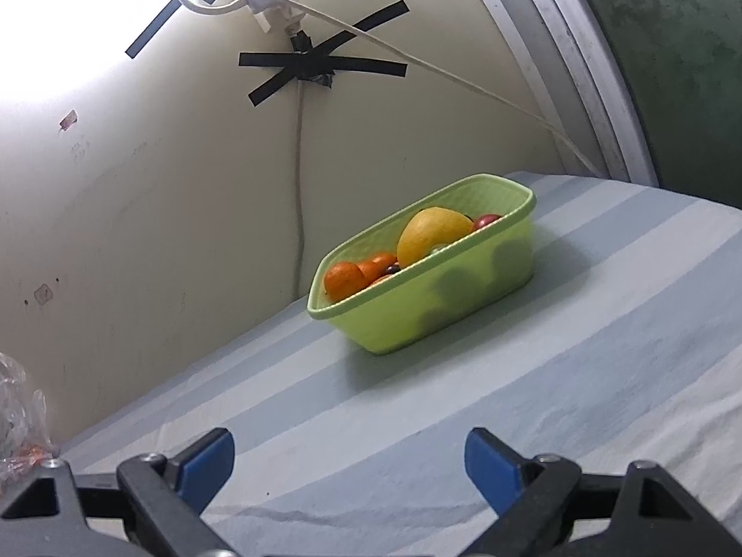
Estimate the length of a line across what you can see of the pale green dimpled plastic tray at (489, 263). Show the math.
Real size ≈ 14.6 cm
Edge pixels: (322, 319), (530, 213)
Size in pixels = √((530 - 322)² + (319 - 213)²) = 233 px
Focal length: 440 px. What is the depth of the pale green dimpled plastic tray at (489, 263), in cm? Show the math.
Depth = focal length × real size / size in pixels = 440 × 14.6 / 233 = 27.6 cm
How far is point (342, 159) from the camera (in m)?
0.53
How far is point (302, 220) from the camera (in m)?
0.56
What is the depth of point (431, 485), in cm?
18.8
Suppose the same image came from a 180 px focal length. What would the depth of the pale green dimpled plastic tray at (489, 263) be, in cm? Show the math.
Depth = focal length × real size / size in pixels = 180 × 14.6 / 233 = 11.3 cm
